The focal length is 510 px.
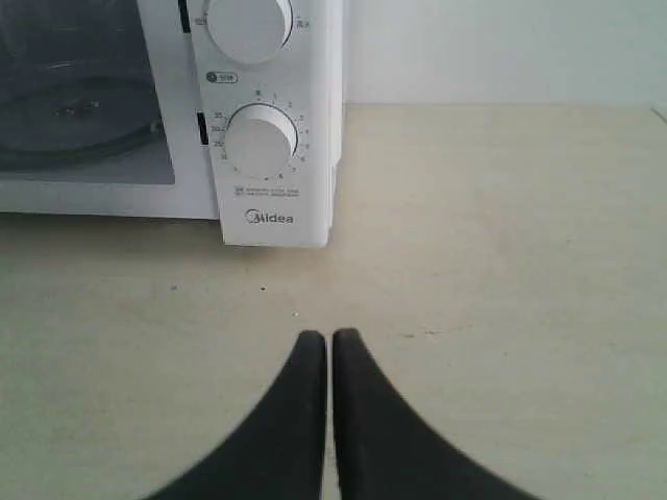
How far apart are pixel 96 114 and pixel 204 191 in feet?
0.643

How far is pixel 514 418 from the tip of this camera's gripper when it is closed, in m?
0.214

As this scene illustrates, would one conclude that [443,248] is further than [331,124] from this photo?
Yes

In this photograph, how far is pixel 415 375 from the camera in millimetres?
314

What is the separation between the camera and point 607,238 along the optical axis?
16.68 inches

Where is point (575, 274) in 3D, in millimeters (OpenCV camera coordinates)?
(183, 35, 389)

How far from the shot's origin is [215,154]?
341 millimetres

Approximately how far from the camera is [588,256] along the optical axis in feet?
1.331

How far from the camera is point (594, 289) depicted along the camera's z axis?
1.234 feet

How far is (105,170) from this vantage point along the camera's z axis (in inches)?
16.26

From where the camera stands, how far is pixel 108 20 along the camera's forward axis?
0.551m

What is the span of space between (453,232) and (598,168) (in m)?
0.194

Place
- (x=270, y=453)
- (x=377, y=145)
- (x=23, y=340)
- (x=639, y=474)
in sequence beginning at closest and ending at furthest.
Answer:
(x=270, y=453)
(x=639, y=474)
(x=23, y=340)
(x=377, y=145)

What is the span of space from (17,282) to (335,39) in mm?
291

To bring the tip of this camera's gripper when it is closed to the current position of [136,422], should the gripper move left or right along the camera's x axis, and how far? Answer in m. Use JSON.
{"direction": "left", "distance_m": 0.109}

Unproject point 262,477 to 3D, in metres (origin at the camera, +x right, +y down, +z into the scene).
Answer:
(-0.008, 0.030, 0.063)

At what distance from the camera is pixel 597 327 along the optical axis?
1.134ft

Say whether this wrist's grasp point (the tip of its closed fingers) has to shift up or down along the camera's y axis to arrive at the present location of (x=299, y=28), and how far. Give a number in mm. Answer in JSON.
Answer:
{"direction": "up", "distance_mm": 144}

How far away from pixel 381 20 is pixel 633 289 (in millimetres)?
387

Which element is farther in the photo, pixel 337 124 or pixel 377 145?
pixel 377 145

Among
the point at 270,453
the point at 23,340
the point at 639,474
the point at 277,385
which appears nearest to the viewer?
the point at 270,453

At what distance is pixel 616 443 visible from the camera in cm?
27.9

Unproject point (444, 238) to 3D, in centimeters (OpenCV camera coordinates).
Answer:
(9.3, 0.8, 42.5)

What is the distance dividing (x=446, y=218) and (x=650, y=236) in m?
0.163

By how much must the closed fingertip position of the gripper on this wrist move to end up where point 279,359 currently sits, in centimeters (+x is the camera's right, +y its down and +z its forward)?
(-3.2, 5.1, 20.4)

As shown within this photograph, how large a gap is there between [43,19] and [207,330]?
425mm

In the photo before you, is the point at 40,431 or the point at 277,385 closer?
the point at 277,385
